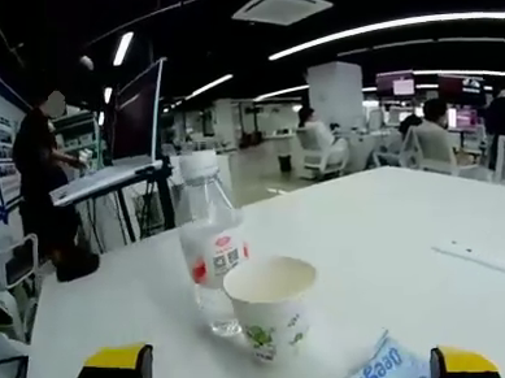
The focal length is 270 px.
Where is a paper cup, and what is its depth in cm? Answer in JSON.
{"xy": [265, 289], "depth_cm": 20.0}
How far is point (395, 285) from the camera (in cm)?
31.5
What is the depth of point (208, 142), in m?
5.28
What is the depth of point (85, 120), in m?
3.79
